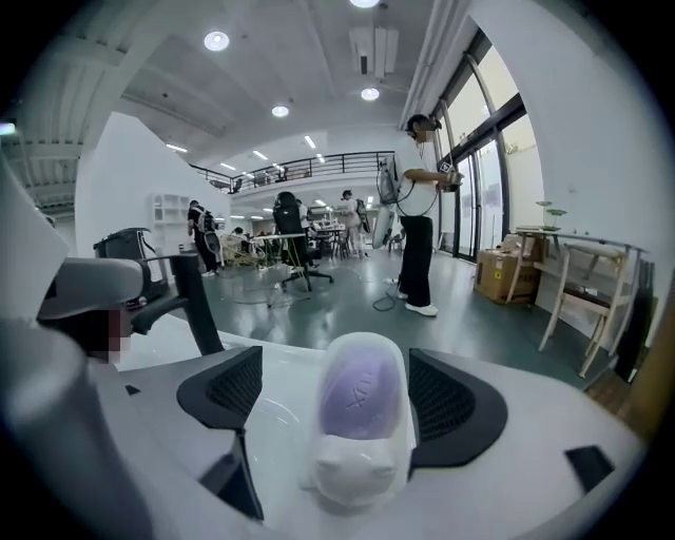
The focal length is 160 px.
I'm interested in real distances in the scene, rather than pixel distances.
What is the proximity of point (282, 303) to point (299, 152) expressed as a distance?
6.432 m

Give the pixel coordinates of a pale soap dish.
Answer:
(353, 476)

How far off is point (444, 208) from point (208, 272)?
6.080 m

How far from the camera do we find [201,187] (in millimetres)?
3183

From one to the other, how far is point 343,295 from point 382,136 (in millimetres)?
6015

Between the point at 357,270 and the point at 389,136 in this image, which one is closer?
the point at 357,270

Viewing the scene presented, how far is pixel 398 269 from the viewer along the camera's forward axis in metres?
2.597

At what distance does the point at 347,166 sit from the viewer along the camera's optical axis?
16.781ft

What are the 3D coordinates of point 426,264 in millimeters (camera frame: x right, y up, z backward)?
(739, 60, -1189)

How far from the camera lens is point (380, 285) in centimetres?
191.3

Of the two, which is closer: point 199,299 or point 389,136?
point 199,299

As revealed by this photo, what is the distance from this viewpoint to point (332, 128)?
15.315 ft

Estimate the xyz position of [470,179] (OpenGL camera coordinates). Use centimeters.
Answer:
(282.1, 191.4, -245.1)

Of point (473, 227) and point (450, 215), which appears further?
point (450, 215)

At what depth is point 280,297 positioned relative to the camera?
66.12 inches

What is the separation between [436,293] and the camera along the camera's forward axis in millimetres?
1536

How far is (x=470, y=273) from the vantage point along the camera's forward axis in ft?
6.904

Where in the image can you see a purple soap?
(359, 393)

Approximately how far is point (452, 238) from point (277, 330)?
4.419 m
